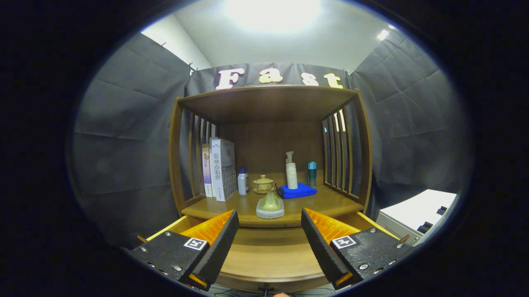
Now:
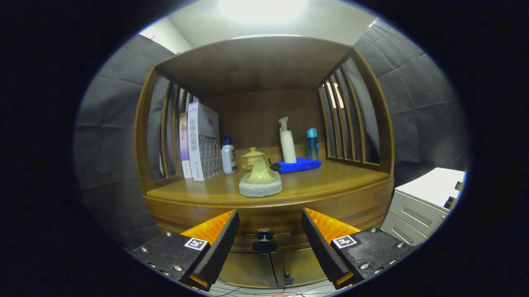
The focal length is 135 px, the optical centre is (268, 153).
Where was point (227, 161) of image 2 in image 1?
[242, 186]
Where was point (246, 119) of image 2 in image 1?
[258, 148]
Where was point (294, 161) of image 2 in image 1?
[295, 187]
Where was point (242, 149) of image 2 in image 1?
[253, 173]
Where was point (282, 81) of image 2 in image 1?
[290, 116]
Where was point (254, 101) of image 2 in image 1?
[265, 132]
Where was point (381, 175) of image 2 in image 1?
[359, 206]
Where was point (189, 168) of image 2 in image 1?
[211, 189]
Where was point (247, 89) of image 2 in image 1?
[259, 121]
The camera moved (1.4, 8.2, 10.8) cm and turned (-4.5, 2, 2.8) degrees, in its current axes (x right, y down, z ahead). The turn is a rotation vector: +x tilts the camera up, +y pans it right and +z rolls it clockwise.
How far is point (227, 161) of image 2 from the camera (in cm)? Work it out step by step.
In image 1: (242, 186)
Lens distortion: too large to triangulate
Depth ≈ 40.1 cm
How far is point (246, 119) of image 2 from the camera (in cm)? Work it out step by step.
In image 1: (258, 148)
Lens distortion: too large to triangulate
Depth ≈ 53.3 cm
